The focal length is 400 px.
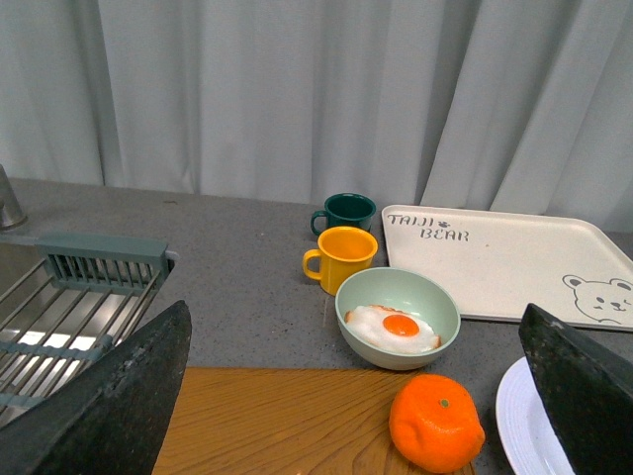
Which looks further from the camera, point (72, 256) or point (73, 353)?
point (72, 256)

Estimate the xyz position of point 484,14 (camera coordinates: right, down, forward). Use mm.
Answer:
(223, -304, 520)

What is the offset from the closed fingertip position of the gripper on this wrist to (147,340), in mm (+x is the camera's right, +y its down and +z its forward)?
(-44, 1, -22)

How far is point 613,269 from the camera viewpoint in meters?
0.606

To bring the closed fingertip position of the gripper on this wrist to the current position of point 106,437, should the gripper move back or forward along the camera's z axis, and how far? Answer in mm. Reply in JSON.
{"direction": "back", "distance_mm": 36}

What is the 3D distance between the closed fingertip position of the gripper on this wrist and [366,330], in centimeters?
32.6

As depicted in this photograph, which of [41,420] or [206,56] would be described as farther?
[206,56]

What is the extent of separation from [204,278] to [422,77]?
0.425 m

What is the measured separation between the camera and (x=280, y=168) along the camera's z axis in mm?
671

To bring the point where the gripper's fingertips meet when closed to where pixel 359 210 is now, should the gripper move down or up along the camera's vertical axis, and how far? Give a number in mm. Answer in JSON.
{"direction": "up", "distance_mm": 69}

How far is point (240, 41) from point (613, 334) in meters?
0.637

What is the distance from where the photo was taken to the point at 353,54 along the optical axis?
0.573 meters

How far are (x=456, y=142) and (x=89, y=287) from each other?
0.595m

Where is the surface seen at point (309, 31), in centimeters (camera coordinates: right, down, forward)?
(-1.0, -30.0, 55.6)

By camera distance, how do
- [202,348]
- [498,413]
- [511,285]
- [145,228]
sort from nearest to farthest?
[498,413] < [202,348] < [511,285] < [145,228]

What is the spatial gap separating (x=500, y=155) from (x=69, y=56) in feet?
2.290

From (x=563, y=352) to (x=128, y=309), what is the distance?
543 mm

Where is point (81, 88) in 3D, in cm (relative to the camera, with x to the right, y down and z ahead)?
(-37.7, -24.9, 63.0)

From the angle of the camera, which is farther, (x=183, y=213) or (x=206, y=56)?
(x=183, y=213)

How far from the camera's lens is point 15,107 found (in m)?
0.647

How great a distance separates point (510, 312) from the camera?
0.501 metres

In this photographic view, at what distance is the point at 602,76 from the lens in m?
0.574

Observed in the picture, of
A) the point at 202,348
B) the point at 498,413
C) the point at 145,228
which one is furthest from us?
the point at 145,228

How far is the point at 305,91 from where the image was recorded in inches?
23.63

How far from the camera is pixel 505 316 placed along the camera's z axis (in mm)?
489

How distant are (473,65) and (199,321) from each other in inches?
19.85

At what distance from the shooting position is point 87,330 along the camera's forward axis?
500mm
